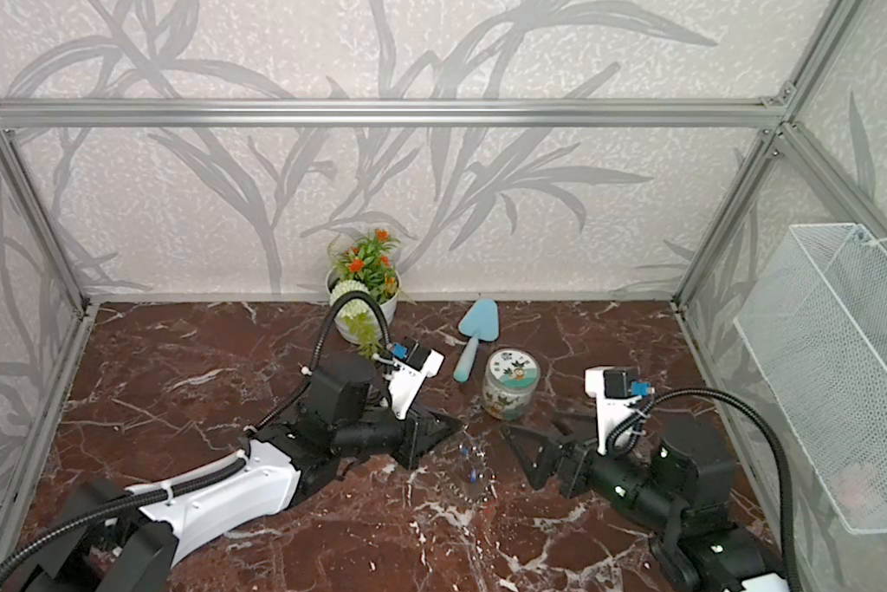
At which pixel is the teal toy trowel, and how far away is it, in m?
(482, 321), 1.194 m
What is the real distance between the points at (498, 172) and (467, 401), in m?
0.394
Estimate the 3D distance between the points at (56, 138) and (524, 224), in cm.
80.9
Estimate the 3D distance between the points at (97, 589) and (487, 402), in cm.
72.5
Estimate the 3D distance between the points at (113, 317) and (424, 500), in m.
0.691
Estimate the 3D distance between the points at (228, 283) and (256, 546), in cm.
55.1
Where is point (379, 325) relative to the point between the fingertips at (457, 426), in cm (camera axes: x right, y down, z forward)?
-10.3, -12.6, -6.7
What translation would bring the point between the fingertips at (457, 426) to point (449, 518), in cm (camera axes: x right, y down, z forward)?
0.7, 15.2, 12.6
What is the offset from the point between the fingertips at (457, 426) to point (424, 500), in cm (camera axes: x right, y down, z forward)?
-2.6, 13.0, 14.9
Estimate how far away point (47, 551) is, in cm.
48.3
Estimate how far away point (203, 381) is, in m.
1.120
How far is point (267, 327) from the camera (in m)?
1.207
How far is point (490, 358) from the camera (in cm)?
104.1
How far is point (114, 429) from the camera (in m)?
1.055
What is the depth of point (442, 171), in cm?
108.2
